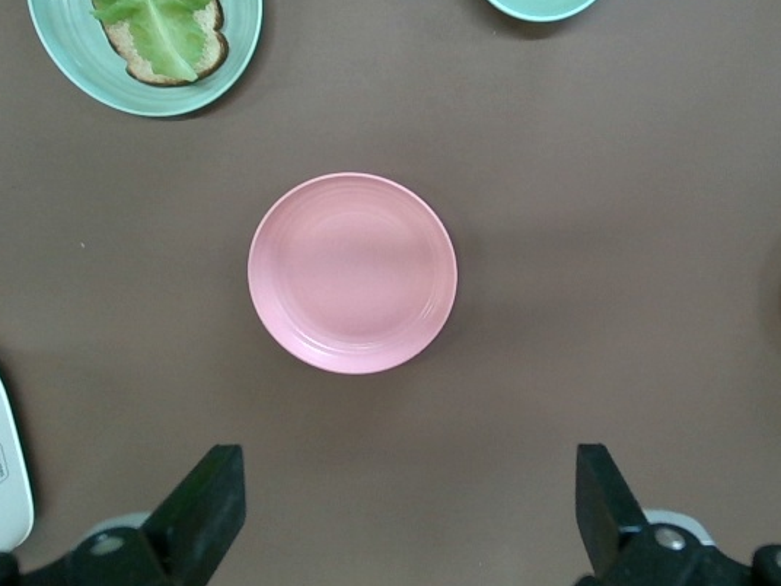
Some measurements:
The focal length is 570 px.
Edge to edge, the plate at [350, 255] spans 19.7 cm.
